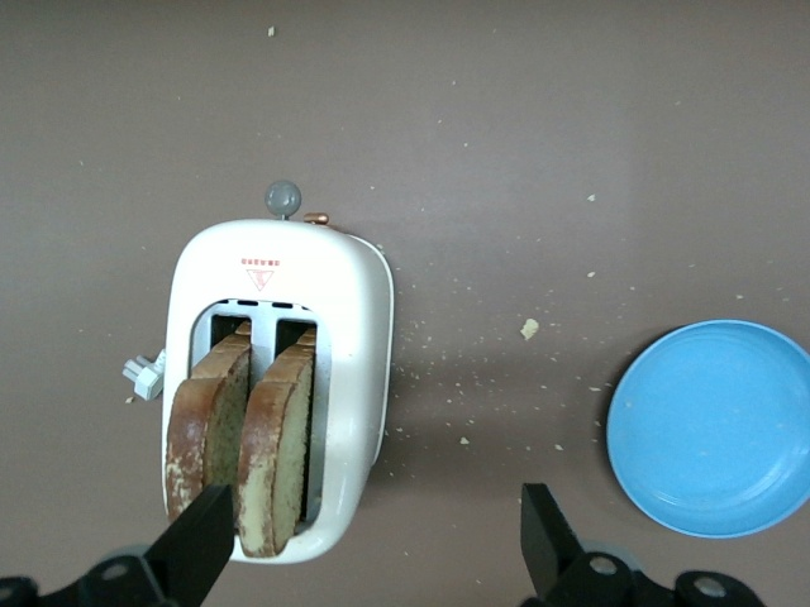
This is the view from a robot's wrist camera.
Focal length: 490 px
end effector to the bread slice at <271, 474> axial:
7.3 cm
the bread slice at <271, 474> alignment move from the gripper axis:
left 5.7 cm, down 2.6 cm
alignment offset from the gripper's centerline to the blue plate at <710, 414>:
right 28.8 cm, down 6.0 cm
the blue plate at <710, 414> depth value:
45.0 cm
